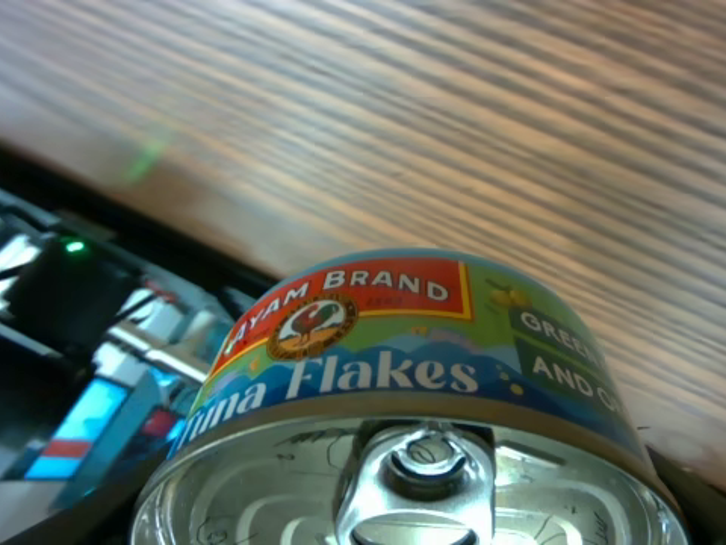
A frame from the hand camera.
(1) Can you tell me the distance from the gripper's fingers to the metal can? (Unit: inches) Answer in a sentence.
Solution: The gap is 1.8 inches.
